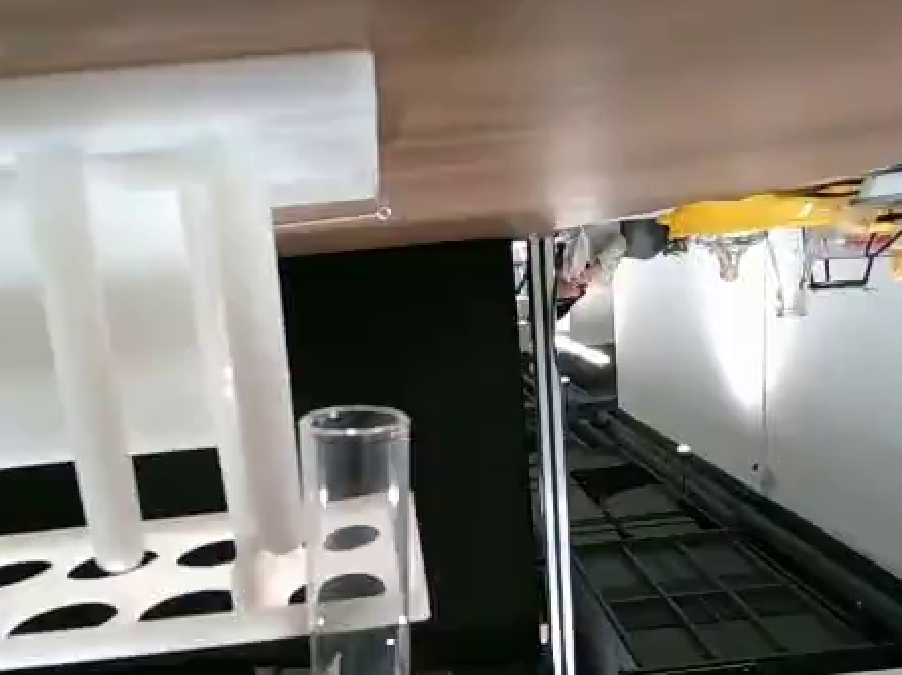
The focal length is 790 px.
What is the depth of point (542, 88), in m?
0.145
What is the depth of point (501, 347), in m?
1.402
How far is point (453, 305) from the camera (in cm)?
138.4
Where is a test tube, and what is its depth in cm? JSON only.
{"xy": [355, 448], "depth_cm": 12.7}
